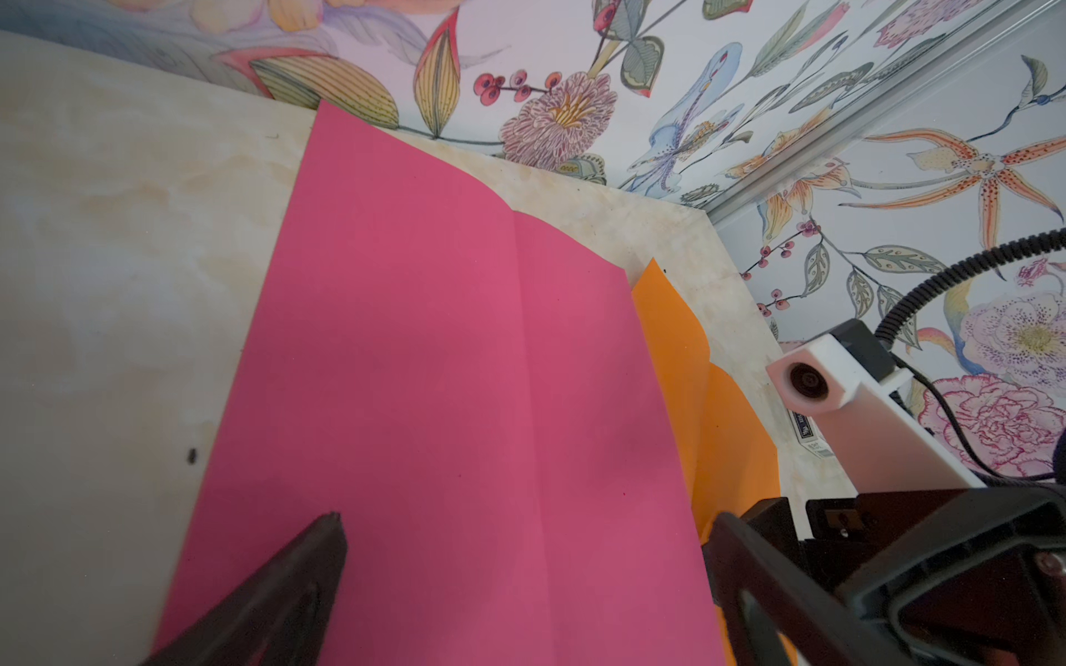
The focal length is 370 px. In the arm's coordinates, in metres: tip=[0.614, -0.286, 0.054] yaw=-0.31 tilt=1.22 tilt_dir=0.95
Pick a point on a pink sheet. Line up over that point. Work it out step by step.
Pink sheet: at (446, 403)
Where the gripper would land: (457, 551)
Error right in the picture: about -0.012 m
Error up in the picture: about 0.043 m
Picture right, in the arm's axes = (cos(yaw), sin(yaw)) = (cos(-0.31), sin(-0.31)) = (0.952, -0.305)
Picture up, in the arm's axes = (-sin(yaw), cos(yaw)) = (0.305, 0.952)
Move = error right * picture right + error up * picture up = -0.012 * (0.952, -0.305) + 0.043 * (0.305, 0.952) = (0.002, 0.045) m
Target = tip + move = (0.614, -0.286) + (0.002, 0.045) = (0.616, -0.241) m
Length of the move = sqrt(0.002^2 + 0.045^2) = 0.045 m
Lined up before moving (within 0.02 m)? 0.045 >= 0.02, so no
